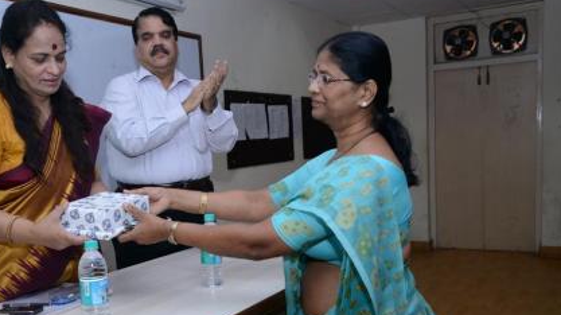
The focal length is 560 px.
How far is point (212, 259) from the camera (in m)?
1.771
